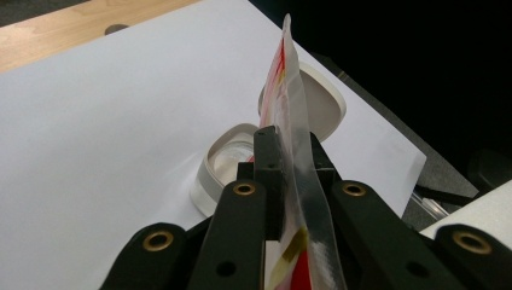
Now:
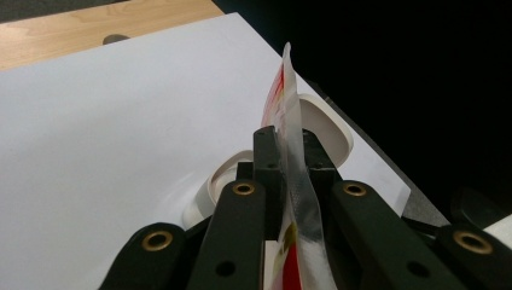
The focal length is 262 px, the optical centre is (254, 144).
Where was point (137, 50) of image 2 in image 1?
[136, 37]
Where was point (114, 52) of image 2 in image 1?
[115, 42]
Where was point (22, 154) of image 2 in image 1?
[39, 144]
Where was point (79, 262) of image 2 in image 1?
[97, 238]
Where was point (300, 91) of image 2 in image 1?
[304, 64]
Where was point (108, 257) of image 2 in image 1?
[123, 233]
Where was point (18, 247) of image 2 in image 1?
[44, 226]
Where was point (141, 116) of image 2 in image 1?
[145, 101]
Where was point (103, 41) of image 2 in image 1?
[104, 32]
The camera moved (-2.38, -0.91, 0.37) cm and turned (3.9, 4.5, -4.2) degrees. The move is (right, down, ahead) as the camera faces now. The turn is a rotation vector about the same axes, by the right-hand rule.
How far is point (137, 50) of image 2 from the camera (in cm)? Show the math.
Match in image 1: (136, 37)
Lens distortion: small
Without the rotation = (136, 37) rotated by (-3.9, -4.5, 4.2) degrees = (122, 45)
Disparity in x = 122 - 137 = -15 px
Pixels from centre = 122 - 254 = -132 px
Depth = (focal length * move right - pixels from centre * move ahead) / disparity = (262 * (-2.38) - (-132) * 0.37) / (-15) = (-623.56 - (-48.84)) / (-15) = -574.72 / (-15) = 38.3 cm
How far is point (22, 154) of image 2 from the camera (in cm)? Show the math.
Match in image 1: (39, 144)
Lens distortion: small
Without the rotation = (39, 144) rotated by (-3.9, -4.5, 4.2) degrees = (2, 145)
Disparity in x = 2 - 22 = -20 px
Pixels from centre = 2 - 254 = -252 px
Depth = (focal length * move right - pixels from centre * move ahead) / disparity = (262 * (-2.38) - (-252) * 0.37) / (-20) = (-623.56 - (-93.24)) / (-20) = -530.32 / (-20) = 26.5 cm
